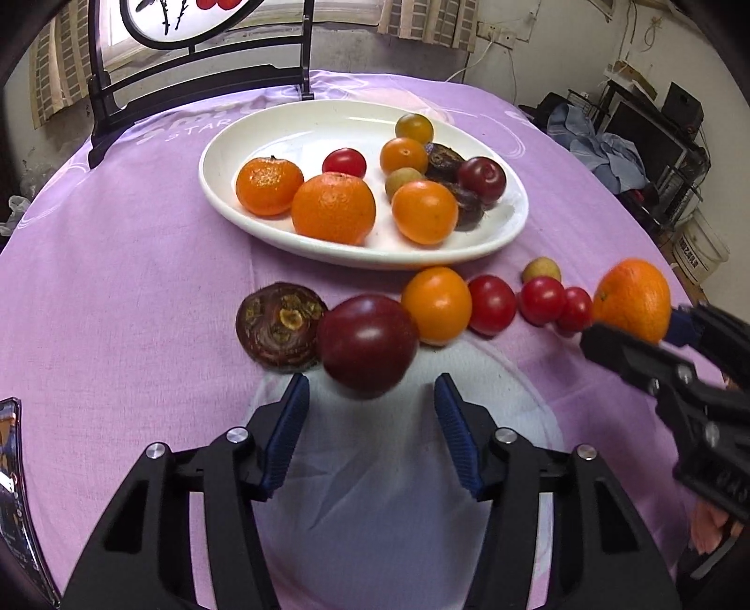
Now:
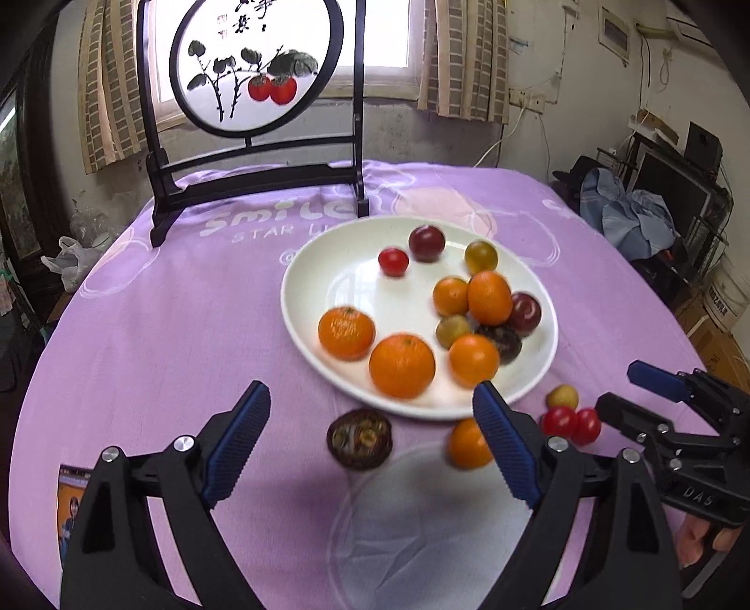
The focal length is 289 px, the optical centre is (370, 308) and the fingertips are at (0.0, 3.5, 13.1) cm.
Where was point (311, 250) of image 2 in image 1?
[243, 124]
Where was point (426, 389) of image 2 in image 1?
[365, 236]
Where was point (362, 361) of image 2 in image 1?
[286, 214]
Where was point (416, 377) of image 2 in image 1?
[350, 214]
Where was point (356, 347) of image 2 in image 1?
[277, 195]
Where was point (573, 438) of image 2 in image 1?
[560, 319]
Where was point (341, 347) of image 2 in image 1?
[260, 196]
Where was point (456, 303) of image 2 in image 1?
[407, 163]
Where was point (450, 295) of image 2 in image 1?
[399, 153]
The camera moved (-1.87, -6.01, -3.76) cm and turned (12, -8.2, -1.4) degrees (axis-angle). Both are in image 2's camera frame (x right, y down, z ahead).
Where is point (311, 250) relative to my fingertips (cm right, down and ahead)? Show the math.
In image 1: (243, 124)
Lens distortion: too large to triangulate
Estimated depth ~ 28.2 cm
Right of the camera ~ -5.9 cm
Down from the camera ~ -5.9 cm
From the fingertips = (right, down, depth) - fingertips = (-5.9, -5.9, 28.2) - (0.0, 3.5, 13.1) = (-5.9, -9.4, 15.1) cm
Between the fingers? no
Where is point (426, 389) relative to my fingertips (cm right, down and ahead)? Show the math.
In image 1: (365, 236)
Lens distortion: small
Corrected for the turn = (365, 236) rotated by (-12, 8.2, 1.4) degrees = (407, 298)
Parallax in y = 298 - 389 = -91 px
Pixels from centre = 298 - 308 = -10 px
Depth = (focal length * move down - pixels from centre * move ahead) / parallax = (289 * (-6.01) - (-10) * (-3.76)) / (-91) = (-1736.89 - 37.6) / (-91) = -1774.49 / (-91) = 19.5 cm
Right of the camera ~ 3.9 cm
Down from the camera ~ 5.7 cm
From the fingertips = (right, down, depth) - fingertips = (3.9, 5.7, 19.5) - (0.0, 3.5, 13.1) = (3.9, 2.2, 6.4) cm
Between the fingers? no
